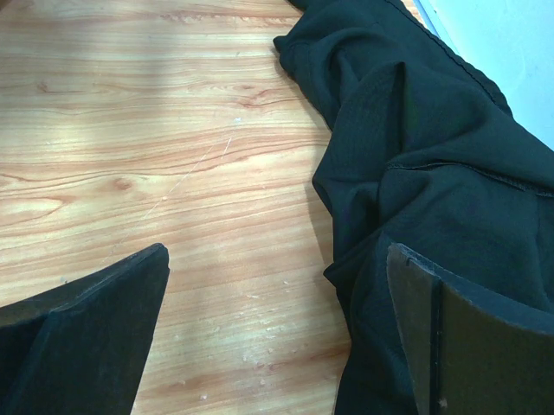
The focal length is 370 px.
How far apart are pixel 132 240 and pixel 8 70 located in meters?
0.137

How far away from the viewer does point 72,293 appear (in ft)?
0.312

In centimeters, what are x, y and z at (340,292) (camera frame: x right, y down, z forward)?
(3.4, 4.6, 19.9)

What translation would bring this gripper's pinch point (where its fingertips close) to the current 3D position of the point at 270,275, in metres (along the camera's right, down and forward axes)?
(-0.003, 0.019, 0.056)

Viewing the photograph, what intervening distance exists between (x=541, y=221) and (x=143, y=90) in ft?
0.813

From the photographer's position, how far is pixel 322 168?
8.76 inches

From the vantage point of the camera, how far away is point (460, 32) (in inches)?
14.60

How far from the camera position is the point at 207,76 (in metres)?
0.256

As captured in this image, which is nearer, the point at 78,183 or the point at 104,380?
the point at 104,380

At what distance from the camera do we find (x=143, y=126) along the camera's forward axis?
0.757ft

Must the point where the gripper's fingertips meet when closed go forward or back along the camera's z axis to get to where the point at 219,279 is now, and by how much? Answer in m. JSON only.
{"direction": "forward", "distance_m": 0.050}

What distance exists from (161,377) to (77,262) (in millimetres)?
71

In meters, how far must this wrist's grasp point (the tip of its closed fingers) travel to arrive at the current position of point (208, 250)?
0.067

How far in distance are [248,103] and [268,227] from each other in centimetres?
9.1

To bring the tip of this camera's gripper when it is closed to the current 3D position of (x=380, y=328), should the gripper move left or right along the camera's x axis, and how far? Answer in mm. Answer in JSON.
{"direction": "right", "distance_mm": 47}

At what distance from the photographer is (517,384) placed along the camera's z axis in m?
0.063

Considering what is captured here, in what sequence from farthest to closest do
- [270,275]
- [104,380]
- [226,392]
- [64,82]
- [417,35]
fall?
1. [417,35]
2. [64,82]
3. [270,275]
4. [226,392]
5. [104,380]

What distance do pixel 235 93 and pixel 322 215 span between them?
10.3 centimetres

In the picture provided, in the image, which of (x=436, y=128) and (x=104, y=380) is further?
(x=436, y=128)

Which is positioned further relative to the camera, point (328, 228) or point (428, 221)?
point (328, 228)

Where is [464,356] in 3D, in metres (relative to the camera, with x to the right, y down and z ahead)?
(0.042, 0.034, 0.082)

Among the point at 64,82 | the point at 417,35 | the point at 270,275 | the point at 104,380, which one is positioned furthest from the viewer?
the point at 417,35

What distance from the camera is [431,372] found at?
0.335 ft

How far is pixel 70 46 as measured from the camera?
246 millimetres

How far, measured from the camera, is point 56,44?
0.803 ft

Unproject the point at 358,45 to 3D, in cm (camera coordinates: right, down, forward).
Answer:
(5.5, -10.8, 24.5)

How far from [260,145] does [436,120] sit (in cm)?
10.7
